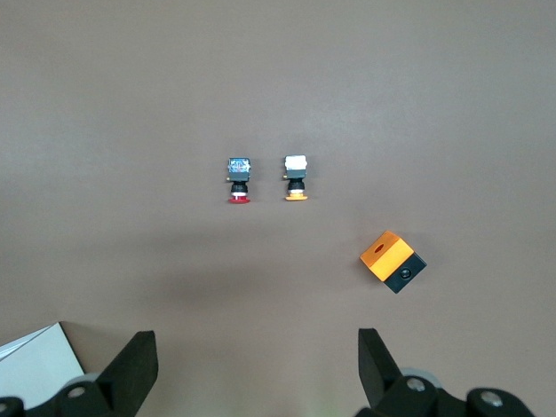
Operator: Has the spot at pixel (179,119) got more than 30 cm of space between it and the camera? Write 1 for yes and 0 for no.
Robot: 1
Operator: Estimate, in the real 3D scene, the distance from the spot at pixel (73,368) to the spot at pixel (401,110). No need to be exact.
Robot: Measured in 3D, the distance from the spot at pixel (73,368) to the spot at pixel (401,110) is 77 cm.
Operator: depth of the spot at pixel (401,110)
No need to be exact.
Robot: Seen from the camera, the spot at pixel (401,110) lies at a depth of 60 cm.
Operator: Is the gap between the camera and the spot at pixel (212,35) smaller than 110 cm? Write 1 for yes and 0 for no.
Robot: 1
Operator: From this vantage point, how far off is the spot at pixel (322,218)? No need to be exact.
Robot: The spot at pixel (322,218) has a depth from the camera of 63 cm.
